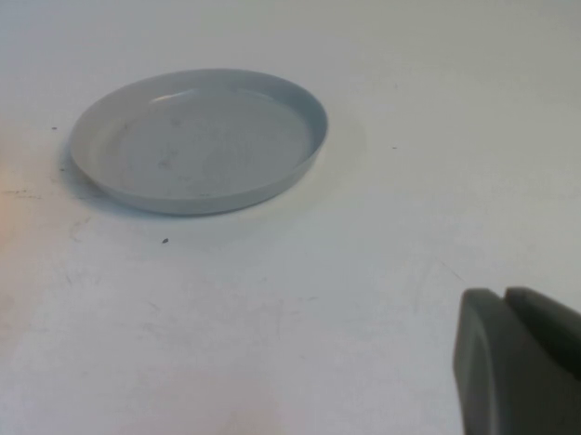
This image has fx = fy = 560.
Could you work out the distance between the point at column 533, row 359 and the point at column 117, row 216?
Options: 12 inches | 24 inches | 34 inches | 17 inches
12 inches
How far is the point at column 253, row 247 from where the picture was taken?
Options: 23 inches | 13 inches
13 inches
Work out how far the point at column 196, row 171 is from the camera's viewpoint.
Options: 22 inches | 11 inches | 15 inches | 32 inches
15 inches
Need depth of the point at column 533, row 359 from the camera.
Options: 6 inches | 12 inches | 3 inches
3 inches
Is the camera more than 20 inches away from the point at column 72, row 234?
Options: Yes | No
No
